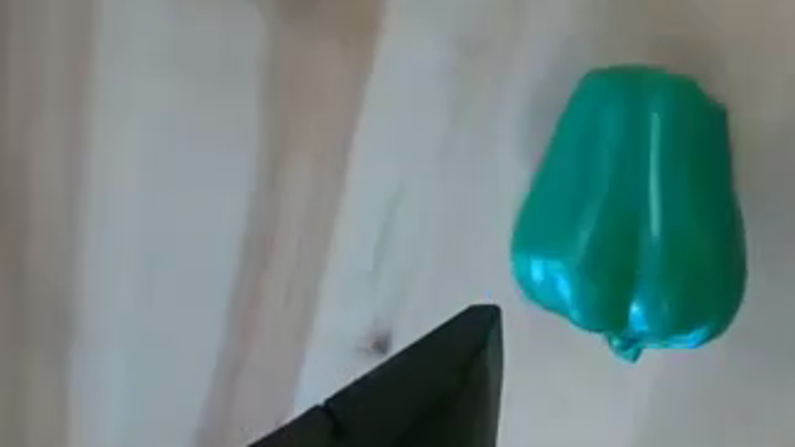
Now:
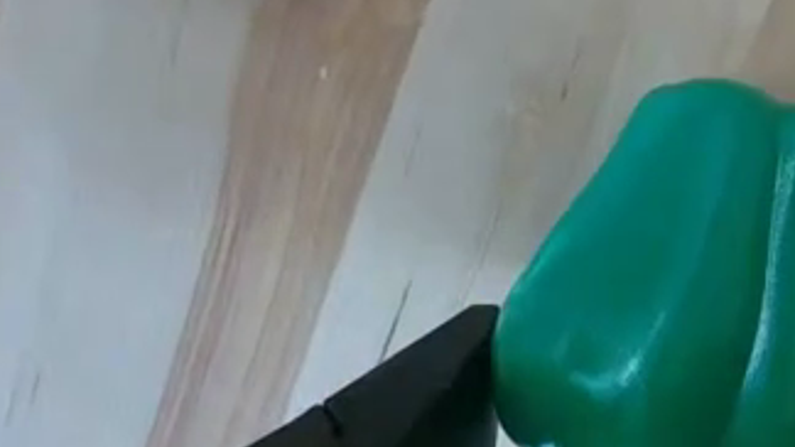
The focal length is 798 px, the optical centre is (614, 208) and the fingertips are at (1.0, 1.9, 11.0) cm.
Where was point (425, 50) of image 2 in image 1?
[389, 30]
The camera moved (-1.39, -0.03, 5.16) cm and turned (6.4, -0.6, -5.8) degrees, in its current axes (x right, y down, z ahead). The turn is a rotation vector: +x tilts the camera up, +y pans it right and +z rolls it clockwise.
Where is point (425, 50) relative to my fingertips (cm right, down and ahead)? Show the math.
In image 1: (389, 30)
Lens distortion: small
With the camera's turn undone = (389, 30) rotated by (-6.4, 0.6, 5.8) degrees = (417, 101)
Disparity in y = 101 - 50 = 51 px
Pixels from centre = 101 - 208 = -107 px
Depth = (focal length * move down - pixels from centre * move ahead) / disparity = (798 * (-0.03) - (-107) * 5.16) / 51 = (-23.94 - (-552.12)) / 51 = 528.18 / 51 = 10.4 cm
Right of the camera = (x - centre x) * depth / focal length = (425 - 614) * 10.4 / 798 = -2.5 cm
Down from the camera = (y - centre y) * depth / focal length = (50 - 208) * 10.4 / 798 = -2.1 cm
Offset = (right, down, depth) - fingertips = (-2.5, -2.1, 10.4) - (1.0, 1.9, 11.0) = (-3.5, -4.0, -0.6) cm
Would the fingertips close on that exact spot? no
